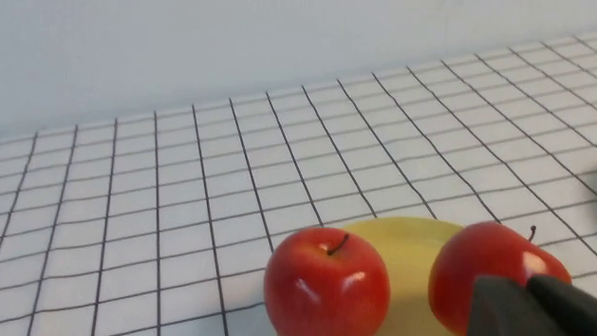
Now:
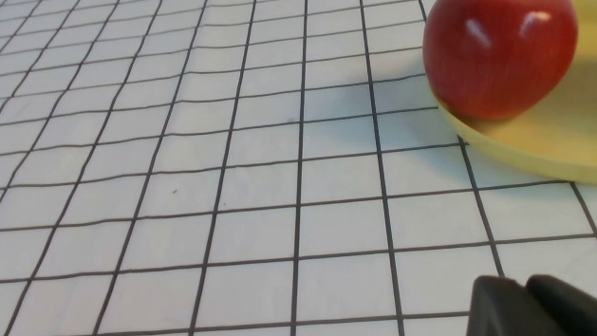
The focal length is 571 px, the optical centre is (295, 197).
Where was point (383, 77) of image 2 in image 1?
[236, 305]
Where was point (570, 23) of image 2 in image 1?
[382, 279]
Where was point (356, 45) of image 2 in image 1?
[208, 266]
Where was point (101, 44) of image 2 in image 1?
out of view
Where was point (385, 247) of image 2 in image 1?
out of view
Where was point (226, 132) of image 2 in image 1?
out of view
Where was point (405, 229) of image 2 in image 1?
out of view
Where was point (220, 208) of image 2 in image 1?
out of view
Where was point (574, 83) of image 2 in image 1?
[397, 304]
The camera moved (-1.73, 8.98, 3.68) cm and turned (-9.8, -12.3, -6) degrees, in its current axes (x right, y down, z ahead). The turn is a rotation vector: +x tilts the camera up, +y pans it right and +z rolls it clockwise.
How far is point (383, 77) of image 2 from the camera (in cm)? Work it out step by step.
In image 1: (236, 305)
Lens distortion: small
With the camera's turn undone = (236, 305) rotated by (9.8, 12.3, 6) degrees = (353, 206)
Disparity in y = 206 - 77 = 129 px
Pixels from centre = 206 - 197 = 9 px
Depth = (focal length * move down - pixels from centre * move ahead) / disparity = (571 * 8.98 - 9 * 3.68) / 129 = (5127.58 - 33.12) / 129 = 5094.46 / 129 = 39.5 cm
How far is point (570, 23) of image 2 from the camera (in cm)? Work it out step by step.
In image 1: (382, 279)
Lens distortion: small
With the camera's turn undone = (382, 279) rotated by (9.8, 12.3, 6) degrees = (507, 198)
Disparity in y = 198 - 23 = 175 px
Pixels from centre = 198 - 197 = 1 px
Depth = (focal length * move down - pixels from centre * move ahead) / disparity = (571 * 8.98 - 1 * 3.68) / 175 = (5127.58 - 3.68) / 175 = 5123.9 / 175 = 29.3 cm
